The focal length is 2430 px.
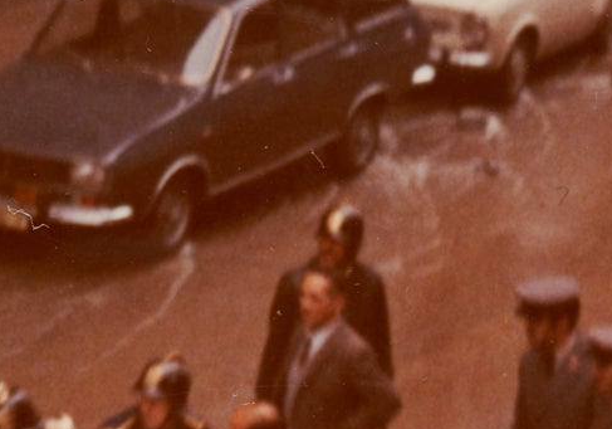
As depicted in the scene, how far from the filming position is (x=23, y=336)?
1370 centimetres

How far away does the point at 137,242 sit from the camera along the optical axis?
49.9 ft

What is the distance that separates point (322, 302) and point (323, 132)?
6.89 metres

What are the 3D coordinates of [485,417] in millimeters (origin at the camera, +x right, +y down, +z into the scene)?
(962, 1083, 13029)

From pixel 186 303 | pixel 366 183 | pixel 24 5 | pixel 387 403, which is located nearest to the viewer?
pixel 387 403

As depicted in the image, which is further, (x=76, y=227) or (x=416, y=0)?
(x=416, y=0)

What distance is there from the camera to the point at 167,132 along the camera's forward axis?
14859 millimetres

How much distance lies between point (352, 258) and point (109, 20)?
19.5 feet

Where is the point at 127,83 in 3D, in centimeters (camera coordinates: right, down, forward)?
(-113, -83, 1535)

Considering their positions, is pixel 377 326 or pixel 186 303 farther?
pixel 186 303

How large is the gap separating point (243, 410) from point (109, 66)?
7407mm

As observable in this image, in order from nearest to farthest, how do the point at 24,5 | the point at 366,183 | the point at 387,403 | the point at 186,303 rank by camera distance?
1. the point at 387,403
2. the point at 186,303
3. the point at 366,183
4. the point at 24,5

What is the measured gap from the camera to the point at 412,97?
63.0 feet

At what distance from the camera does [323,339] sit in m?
9.76

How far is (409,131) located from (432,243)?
101 inches

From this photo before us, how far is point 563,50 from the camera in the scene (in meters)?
20.8

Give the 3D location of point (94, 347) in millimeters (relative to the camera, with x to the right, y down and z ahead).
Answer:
(-1184, 747, 13590)

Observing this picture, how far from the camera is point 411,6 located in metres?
17.4

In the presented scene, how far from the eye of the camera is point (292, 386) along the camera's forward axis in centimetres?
988

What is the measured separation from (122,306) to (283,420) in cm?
594

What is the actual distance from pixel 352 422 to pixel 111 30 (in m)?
6.62

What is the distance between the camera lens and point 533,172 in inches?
687
